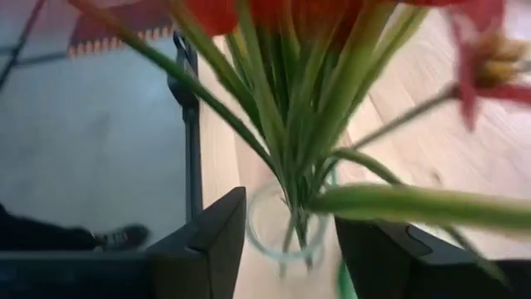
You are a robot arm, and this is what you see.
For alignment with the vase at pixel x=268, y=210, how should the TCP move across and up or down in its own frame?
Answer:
Left by 0.9 cm, then down by 10.9 cm.
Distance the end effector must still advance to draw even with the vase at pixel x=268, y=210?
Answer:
Around 15.9 cm.
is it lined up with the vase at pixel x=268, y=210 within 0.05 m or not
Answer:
No.
